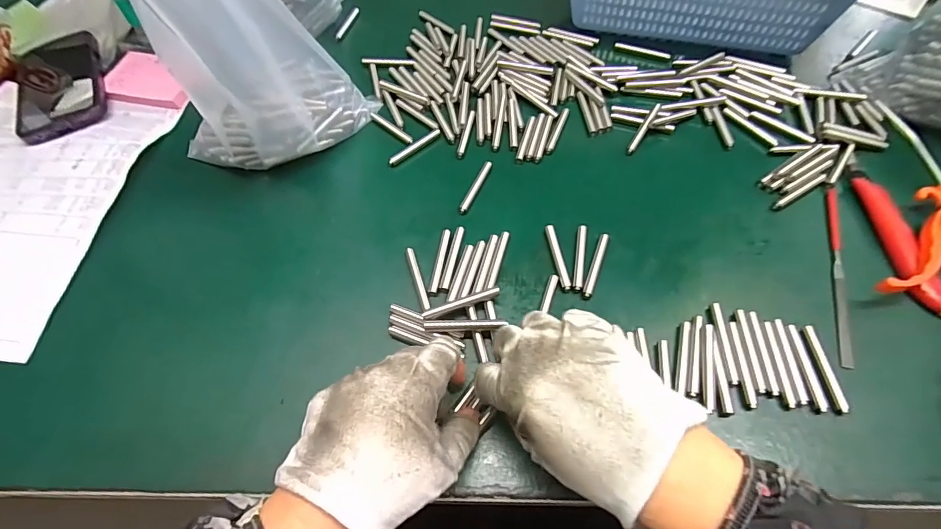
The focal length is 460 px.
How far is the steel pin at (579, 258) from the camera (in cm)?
35.4
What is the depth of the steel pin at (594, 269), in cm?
35.0
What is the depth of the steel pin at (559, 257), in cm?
35.5
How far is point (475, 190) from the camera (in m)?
0.393
